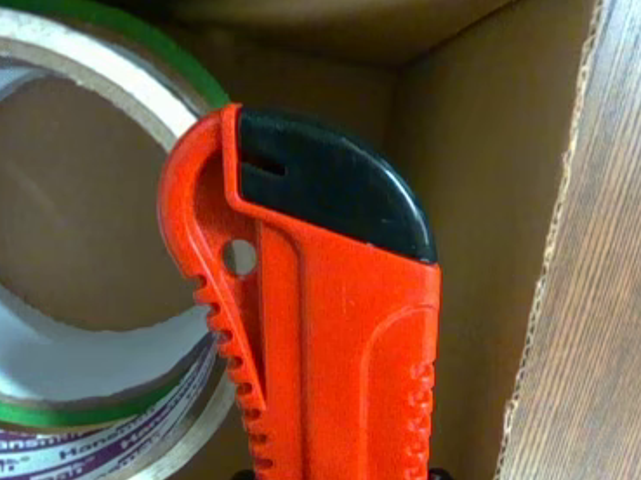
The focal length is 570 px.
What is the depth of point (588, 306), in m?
0.201
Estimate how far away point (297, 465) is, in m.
0.080
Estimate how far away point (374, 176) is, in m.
0.068
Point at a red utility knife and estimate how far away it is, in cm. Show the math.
Location: (323, 320)
Edges: (234, 380), (436, 322)
Size in pixels = √((436 - 234)² + (380 - 322)²) = 210 px
Physical size ≈ 2.8 cm
Distance = focal length · physical size / size in pixels = 570 · 2.8 / 210 = 7.6 cm
